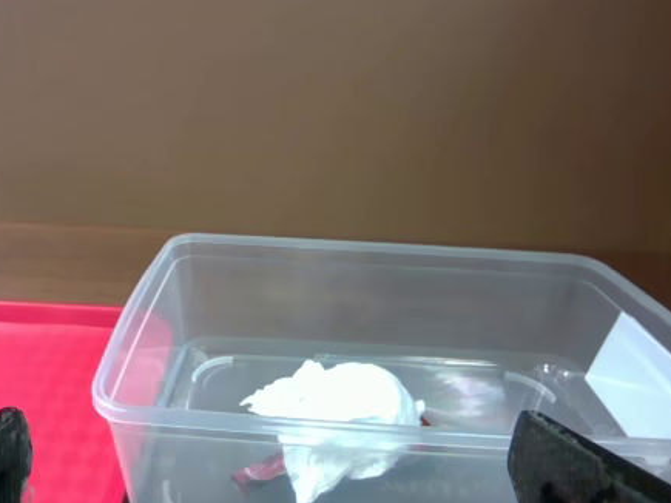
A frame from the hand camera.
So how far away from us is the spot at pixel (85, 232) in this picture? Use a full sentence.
Along the camera's viewing axis, the spot at pixel (85, 232) is 57.3 cm out.
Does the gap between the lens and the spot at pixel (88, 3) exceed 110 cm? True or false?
false
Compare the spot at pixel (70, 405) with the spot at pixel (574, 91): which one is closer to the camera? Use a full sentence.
In the depth comparison of the spot at pixel (70, 405) and the spot at pixel (574, 91), the closer one is the spot at pixel (70, 405).
